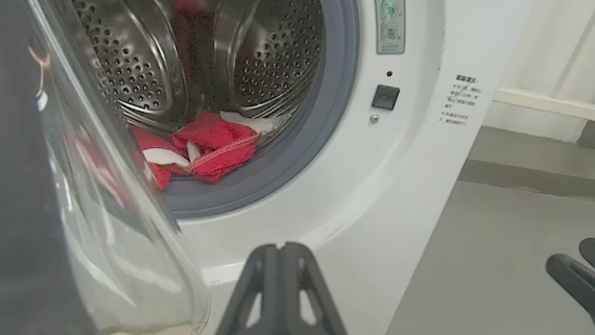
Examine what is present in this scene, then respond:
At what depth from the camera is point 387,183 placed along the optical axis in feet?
1.66

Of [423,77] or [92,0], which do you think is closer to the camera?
[423,77]

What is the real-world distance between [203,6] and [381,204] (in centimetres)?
43.1

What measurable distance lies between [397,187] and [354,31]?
0.517 feet

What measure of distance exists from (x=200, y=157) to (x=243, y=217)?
78 mm

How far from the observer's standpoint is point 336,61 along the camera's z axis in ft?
1.49

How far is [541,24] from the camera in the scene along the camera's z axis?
5.119 ft

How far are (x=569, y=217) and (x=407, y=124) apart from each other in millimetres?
1162

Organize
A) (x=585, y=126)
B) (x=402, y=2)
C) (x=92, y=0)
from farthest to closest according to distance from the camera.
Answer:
(x=585, y=126) > (x=92, y=0) > (x=402, y=2)

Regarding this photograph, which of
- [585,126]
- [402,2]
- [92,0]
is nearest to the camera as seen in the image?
[402,2]

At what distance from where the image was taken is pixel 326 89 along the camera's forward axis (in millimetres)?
465

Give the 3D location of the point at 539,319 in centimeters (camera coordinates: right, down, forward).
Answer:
(48.5, 30.8, 100.7)

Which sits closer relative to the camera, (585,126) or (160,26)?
(160,26)

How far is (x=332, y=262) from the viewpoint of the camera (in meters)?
0.55

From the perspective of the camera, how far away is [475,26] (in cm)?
43.5

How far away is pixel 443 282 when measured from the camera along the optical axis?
1.05m

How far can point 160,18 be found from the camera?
765mm

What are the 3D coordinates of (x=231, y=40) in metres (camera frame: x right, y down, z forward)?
(-0.100, -0.188, 0.777)

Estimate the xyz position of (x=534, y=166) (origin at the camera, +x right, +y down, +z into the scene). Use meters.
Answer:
(0.698, 0.001, 1.519)

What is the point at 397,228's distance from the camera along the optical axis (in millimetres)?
534

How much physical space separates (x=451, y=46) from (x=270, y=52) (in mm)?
414

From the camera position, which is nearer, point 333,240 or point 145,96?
point 333,240
